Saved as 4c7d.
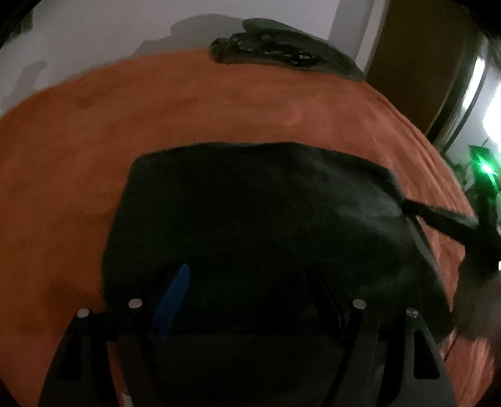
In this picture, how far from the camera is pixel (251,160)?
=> 19.4 cm
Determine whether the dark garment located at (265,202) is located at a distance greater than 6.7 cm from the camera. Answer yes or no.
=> Yes
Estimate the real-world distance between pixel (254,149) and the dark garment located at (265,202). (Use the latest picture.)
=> 6.9 cm
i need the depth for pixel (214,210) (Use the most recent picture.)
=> 16.0 cm
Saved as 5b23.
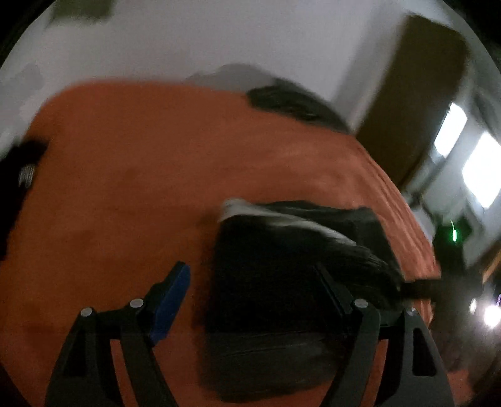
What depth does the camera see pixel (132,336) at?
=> 4.9 cm
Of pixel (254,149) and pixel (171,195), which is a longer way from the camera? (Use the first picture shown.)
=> Pixel (254,149)
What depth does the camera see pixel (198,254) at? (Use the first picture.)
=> 13.9 cm
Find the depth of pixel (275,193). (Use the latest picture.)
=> 36.5 cm
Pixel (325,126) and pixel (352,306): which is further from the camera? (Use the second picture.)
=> Pixel (325,126)
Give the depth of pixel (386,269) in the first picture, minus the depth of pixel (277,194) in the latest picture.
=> -22.2 cm
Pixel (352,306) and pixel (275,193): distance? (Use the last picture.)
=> 30.4 cm
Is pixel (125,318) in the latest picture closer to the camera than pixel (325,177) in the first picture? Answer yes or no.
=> Yes
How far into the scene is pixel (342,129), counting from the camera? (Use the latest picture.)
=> 85.5 cm
